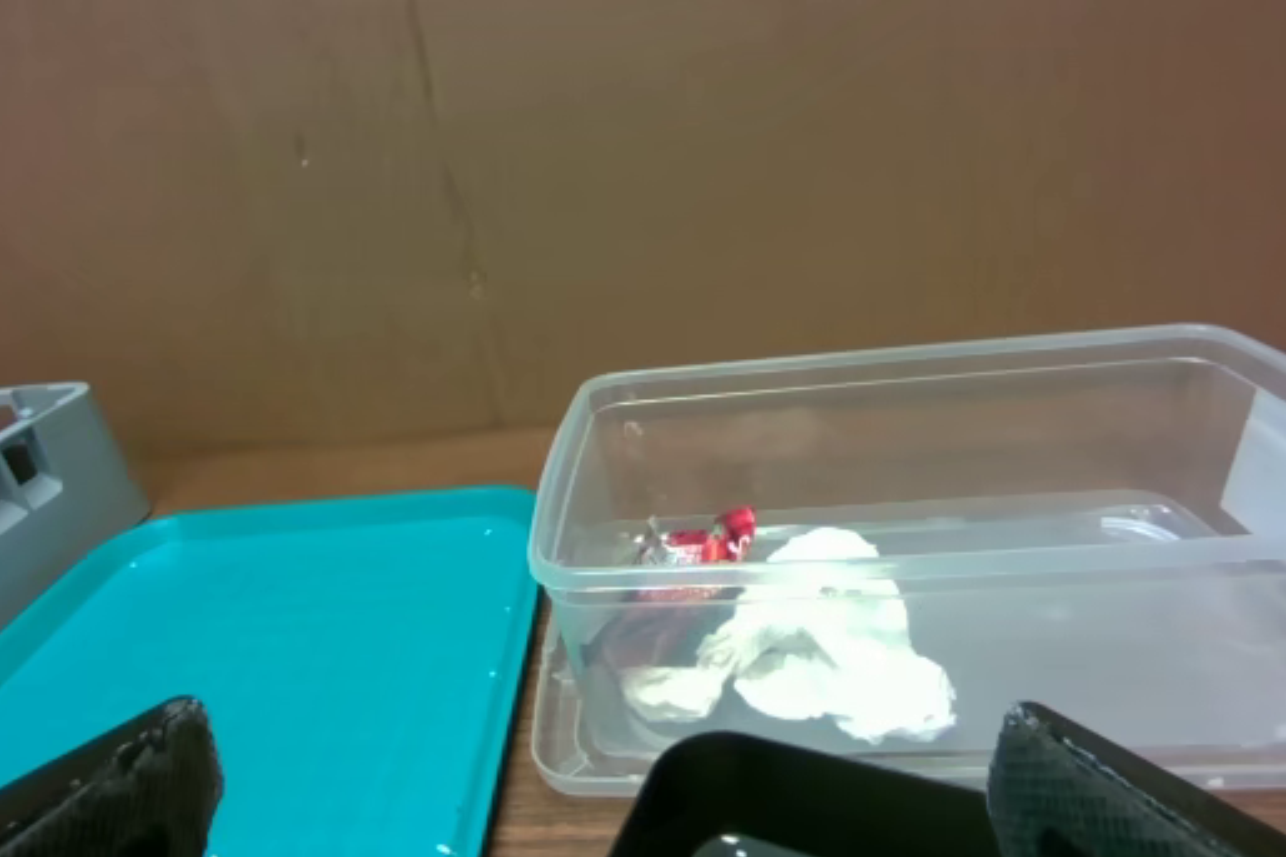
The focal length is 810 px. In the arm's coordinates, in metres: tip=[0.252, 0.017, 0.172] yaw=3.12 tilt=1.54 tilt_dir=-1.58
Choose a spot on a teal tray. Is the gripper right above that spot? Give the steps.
Teal tray: pixel (333, 613)
Going straight down, the gripper lands: below the picture
Error right in the picture ≈ -0.175 m
Error up in the picture ≈ 0.289 m
Picture right, in the arm's axes = (cos(yaw), sin(yaw)) = (cos(3.12), sin(3.12)) = (-1.000, 0.022)
Picture up, in the arm's axes = (-sin(yaw), cos(yaw)) = (-0.022, -1.000)
Move = error right · picture right + error up · picture up = -0.175 · (-1.000, 0.022) + 0.289 · (-0.022, -1.000) = (0.169, -0.293) m
New position = tip + move = (0.252, 0.017) + (0.169, -0.293) = (0.421, -0.276) m
Length of the move = √(0.169² + (-0.293)²) = 0.338 m
Lined up (within 0.02 m)? 0.338 ≥ 0.02, so no
